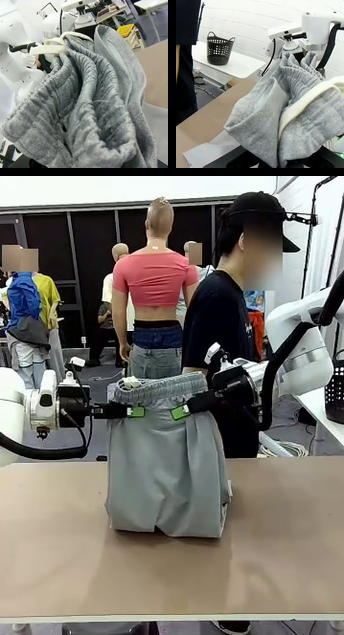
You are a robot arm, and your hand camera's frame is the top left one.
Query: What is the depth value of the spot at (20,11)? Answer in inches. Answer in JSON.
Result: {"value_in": 125.5}
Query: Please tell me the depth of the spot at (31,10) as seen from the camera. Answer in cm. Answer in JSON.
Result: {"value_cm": 321.2}
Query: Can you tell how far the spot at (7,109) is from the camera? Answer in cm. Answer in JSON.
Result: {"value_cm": 83.6}
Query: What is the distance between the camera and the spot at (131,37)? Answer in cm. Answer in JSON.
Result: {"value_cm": 154.7}
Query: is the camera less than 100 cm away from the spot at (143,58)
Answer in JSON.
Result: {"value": true}
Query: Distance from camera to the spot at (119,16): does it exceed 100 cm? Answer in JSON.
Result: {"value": true}
